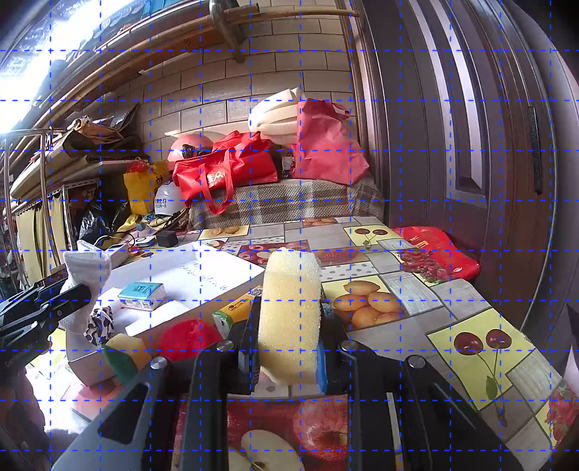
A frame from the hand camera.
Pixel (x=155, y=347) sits 20.0 centimetres from the camera.
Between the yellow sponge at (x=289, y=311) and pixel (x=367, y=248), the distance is 41.1 centimetres.
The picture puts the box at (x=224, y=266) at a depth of 39.2 centimetres.
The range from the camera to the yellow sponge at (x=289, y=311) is 8.3 centimetres.
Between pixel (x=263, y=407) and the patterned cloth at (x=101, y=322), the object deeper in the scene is the patterned cloth at (x=101, y=322).
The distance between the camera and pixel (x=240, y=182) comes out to 76.6 centimetres.
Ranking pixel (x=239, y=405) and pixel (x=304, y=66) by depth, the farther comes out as pixel (x=304, y=66).
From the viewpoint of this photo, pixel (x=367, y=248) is 45.6 centimetres away.
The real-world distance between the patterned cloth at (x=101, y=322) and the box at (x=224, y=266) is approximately 23.7 centimetres.
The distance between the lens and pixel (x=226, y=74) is 90.5 centimetres.
